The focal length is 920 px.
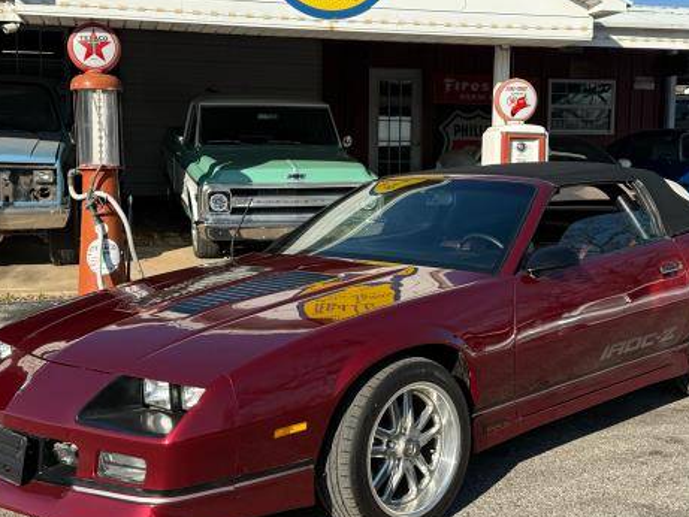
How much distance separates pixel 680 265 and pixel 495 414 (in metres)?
1.59

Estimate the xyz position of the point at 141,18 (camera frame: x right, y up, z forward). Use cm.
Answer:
(-209, 247, 952)

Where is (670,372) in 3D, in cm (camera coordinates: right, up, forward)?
(168, -59, 470)

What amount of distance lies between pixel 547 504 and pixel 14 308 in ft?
18.5

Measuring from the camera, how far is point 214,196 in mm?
9248

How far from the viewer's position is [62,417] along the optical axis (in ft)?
9.81

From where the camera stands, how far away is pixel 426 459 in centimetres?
350

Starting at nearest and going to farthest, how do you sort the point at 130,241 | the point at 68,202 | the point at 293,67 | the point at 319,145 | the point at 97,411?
the point at 97,411 < the point at 130,241 < the point at 68,202 < the point at 319,145 < the point at 293,67

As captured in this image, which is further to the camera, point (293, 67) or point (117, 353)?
point (293, 67)

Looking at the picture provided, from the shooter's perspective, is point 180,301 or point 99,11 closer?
point 180,301

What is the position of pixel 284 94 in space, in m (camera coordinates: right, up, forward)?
(-1.12, 3.08, 17.30)

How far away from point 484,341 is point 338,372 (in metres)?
0.76

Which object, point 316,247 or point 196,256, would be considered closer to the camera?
point 316,247

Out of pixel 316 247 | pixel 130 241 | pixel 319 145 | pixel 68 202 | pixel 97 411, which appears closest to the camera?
pixel 97 411

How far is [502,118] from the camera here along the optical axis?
10.9 m

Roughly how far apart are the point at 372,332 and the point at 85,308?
131 centimetres

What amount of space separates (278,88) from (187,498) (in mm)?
14999

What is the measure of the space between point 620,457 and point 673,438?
43 cm

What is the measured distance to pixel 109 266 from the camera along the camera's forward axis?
7838 millimetres

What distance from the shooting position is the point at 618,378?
4302 millimetres

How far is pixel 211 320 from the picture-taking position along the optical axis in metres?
3.38

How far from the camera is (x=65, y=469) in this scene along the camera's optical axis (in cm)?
302

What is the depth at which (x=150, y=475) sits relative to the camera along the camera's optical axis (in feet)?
9.32
